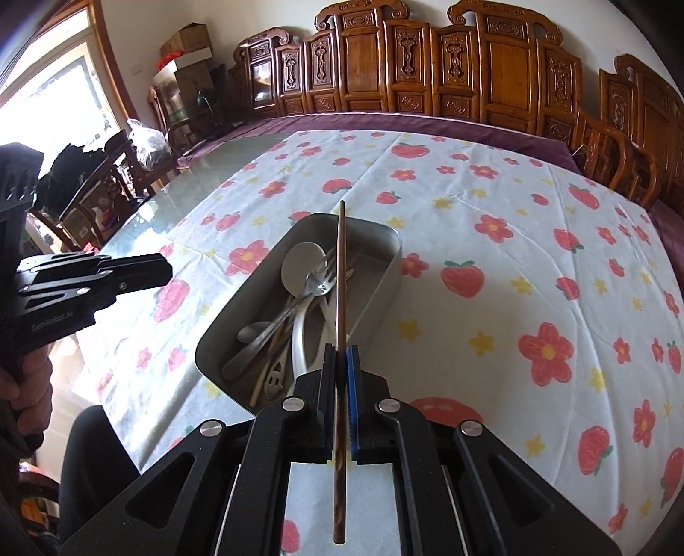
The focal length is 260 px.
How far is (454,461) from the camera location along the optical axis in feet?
0.200

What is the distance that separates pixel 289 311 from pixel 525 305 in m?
0.249

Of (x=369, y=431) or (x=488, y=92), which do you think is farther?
(x=488, y=92)

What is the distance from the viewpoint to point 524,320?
0.220 m

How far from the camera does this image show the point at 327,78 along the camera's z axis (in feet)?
3.545

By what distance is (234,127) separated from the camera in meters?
1.421

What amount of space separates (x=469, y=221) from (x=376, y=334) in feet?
0.683

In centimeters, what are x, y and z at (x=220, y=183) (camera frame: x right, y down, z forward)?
(-29.4, -25.8, 56.0)

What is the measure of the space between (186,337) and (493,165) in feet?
1.924

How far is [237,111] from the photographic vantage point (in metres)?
1.483

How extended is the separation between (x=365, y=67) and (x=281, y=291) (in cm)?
129.2

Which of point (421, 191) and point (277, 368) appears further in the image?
point (421, 191)

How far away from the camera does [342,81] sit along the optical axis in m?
1.060

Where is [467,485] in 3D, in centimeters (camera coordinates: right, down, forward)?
(3.4, 5.3, 5.0)

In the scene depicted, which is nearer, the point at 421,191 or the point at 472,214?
the point at 472,214

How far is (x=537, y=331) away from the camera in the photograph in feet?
0.687

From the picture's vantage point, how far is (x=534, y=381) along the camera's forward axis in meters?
0.182
